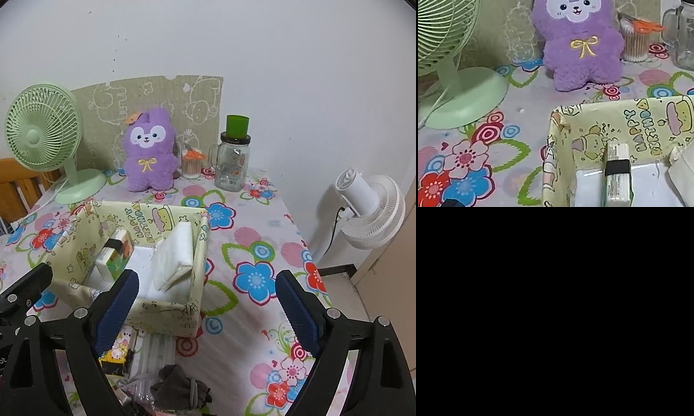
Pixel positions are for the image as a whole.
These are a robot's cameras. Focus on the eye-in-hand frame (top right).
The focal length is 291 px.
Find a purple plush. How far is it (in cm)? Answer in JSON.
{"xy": [580, 27], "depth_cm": 43.9}
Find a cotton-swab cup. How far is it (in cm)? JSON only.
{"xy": [636, 39], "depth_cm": 50.3}
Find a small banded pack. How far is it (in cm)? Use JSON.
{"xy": [616, 185], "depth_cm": 24.9}
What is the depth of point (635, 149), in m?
0.31
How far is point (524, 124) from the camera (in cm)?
42.1
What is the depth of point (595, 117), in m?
0.28
